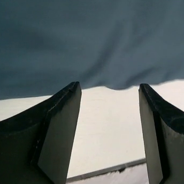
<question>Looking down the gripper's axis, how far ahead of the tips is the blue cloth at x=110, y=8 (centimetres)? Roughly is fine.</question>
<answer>8 cm</answer>
